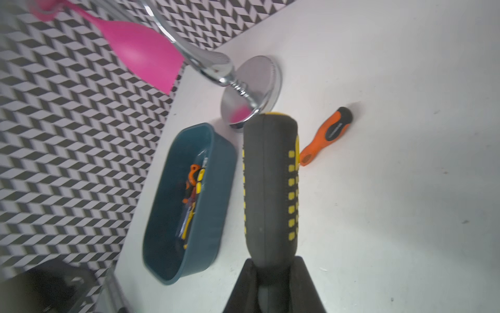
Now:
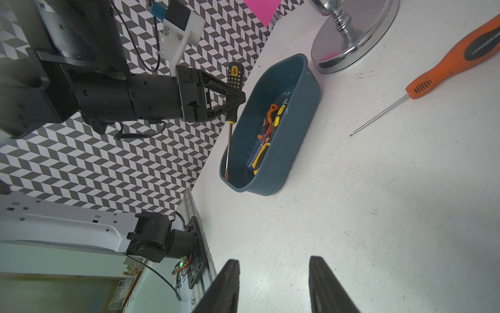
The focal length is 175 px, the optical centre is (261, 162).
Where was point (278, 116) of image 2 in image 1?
[199, 182]
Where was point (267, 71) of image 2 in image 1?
[179, 134]
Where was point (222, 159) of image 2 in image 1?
[144, 242]
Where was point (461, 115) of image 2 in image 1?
[334, 181]
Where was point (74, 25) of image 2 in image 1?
moved
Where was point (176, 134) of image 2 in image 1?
[78, 209]
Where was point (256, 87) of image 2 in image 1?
[171, 150]
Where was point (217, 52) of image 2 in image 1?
[120, 104]
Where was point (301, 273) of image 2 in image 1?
out of view
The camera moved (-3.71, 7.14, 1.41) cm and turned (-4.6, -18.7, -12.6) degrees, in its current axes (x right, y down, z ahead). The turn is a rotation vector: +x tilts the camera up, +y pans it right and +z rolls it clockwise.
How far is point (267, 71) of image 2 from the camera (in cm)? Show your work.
Same point in image 1: (179, 134)
Lens distortion: small, but non-square pixels can throw off triangulation
Depth ≈ 35.4 cm
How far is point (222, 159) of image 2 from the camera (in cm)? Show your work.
Same point in image 1: (144, 242)
Lens distortion: small, but non-square pixels can throw off triangulation
Depth ≈ 35.9 cm
